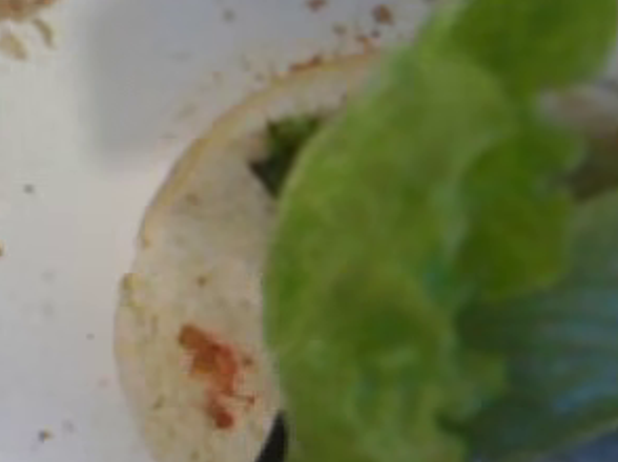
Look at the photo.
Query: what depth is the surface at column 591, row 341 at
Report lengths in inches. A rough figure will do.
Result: 4 inches
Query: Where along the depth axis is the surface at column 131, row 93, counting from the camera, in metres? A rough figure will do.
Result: 0.14 metres
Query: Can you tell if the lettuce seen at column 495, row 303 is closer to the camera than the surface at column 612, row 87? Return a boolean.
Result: true
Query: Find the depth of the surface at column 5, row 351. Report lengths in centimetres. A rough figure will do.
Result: 16 centimetres
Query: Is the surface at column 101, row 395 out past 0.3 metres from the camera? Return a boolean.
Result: false
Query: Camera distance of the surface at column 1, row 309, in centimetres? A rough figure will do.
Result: 16 centimetres
